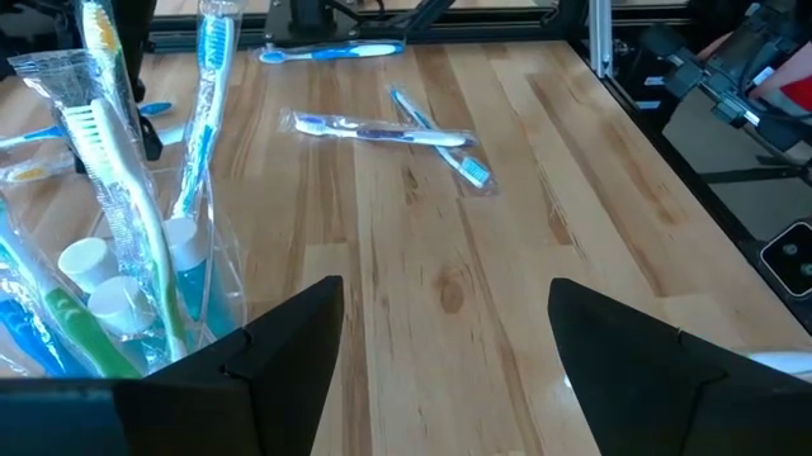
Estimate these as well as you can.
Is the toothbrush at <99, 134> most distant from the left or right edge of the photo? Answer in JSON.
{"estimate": "right"}
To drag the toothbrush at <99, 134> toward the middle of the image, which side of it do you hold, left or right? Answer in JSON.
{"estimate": "right"}
